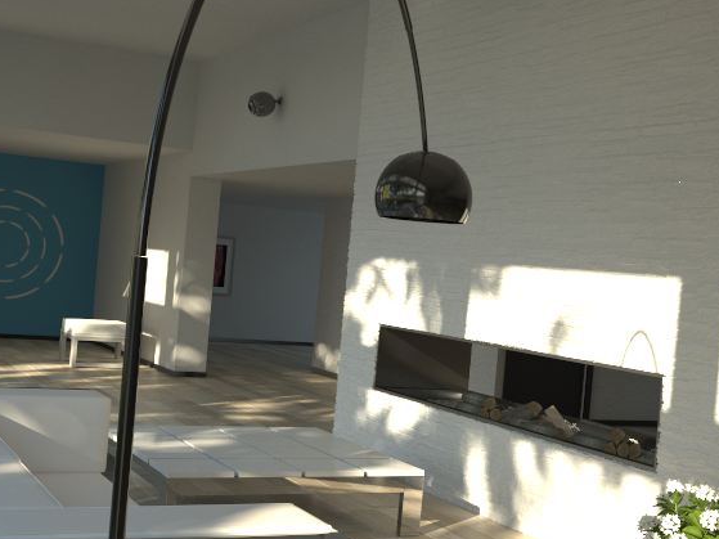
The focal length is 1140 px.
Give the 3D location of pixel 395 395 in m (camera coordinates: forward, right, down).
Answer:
(6.76, 0.21, 0.75)

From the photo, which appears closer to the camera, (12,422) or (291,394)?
(12,422)

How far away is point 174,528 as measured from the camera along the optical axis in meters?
2.34

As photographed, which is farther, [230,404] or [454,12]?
[230,404]

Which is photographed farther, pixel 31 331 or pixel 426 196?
pixel 31 331

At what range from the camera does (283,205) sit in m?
15.3

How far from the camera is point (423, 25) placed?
22.2 feet

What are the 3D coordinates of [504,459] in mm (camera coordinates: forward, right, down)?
(5672, 726, 951)

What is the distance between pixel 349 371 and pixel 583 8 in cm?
292

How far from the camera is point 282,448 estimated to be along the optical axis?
5.55m

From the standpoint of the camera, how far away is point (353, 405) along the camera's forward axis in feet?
23.7

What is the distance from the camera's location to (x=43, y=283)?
1389 cm

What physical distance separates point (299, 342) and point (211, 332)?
4.40ft

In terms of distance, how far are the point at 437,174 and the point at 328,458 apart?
8.29 feet

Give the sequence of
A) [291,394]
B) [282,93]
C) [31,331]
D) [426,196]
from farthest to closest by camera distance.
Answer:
[31,331] → [291,394] → [282,93] → [426,196]

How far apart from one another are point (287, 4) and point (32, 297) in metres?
6.95

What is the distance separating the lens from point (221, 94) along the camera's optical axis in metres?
10.4

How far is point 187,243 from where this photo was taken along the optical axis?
36.4 feet

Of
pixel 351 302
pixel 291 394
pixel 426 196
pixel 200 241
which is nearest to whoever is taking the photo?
pixel 426 196

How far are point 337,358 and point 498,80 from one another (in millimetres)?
6633

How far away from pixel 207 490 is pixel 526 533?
163 centimetres

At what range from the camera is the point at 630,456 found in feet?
17.8

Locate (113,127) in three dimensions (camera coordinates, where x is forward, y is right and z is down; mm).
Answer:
(10739, -2299, -1324)
